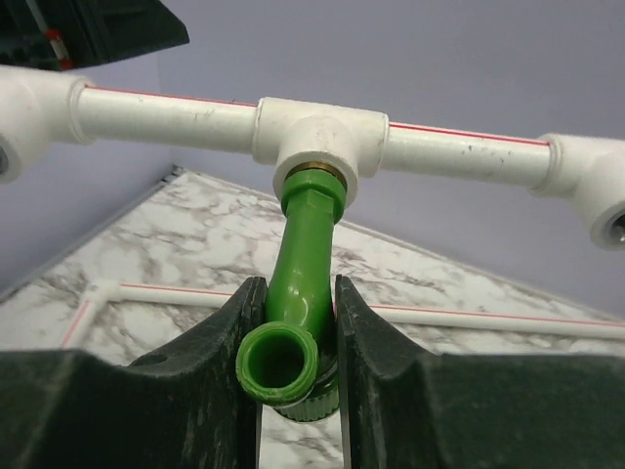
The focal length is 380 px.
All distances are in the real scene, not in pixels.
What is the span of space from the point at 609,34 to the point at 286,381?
1.848 feet

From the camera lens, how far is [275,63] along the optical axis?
0.632 meters

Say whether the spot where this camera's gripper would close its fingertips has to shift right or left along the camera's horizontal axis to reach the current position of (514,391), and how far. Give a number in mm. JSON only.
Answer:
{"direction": "right", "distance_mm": 23}

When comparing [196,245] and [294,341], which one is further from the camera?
[196,245]

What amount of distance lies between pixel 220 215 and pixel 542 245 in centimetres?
57.4

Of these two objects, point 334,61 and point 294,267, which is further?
point 334,61

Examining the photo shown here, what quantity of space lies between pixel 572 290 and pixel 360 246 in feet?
1.229

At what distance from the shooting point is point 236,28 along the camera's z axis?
0.624 meters

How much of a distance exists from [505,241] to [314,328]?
63.2 cm

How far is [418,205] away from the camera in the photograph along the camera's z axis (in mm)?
684

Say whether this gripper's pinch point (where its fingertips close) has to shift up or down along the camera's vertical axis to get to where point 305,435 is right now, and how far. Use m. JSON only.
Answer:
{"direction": "down", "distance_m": 0.213}

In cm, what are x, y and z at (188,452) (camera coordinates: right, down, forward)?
(-2.1, 3.5, 6.1)

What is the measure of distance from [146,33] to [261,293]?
200 millimetres

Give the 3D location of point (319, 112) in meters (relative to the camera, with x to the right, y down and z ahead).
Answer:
(0.002, -0.058, 0.179)

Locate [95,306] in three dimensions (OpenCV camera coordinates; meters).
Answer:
(-0.305, 0.095, 0.525)

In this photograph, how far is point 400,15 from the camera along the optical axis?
0.516 meters

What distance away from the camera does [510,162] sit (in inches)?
7.46

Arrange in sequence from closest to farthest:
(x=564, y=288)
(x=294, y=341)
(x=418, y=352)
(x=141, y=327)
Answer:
(x=418, y=352) < (x=294, y=341) < (x=141, y=327) < (x=564, y=288)

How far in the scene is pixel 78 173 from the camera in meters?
0.643

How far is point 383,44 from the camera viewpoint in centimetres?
54.8

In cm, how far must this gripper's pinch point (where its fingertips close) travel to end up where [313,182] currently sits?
4.3

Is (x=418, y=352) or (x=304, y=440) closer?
(x=418, y=352)

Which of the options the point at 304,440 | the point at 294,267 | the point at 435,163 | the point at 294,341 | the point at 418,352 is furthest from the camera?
the point at 304,440

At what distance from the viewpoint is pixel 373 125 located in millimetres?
180

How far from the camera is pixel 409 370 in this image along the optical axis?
0.120 ft

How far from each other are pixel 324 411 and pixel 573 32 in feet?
1.785

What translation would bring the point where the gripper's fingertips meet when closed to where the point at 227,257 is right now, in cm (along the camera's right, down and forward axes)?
(-14.5, 1.5, 50.5)
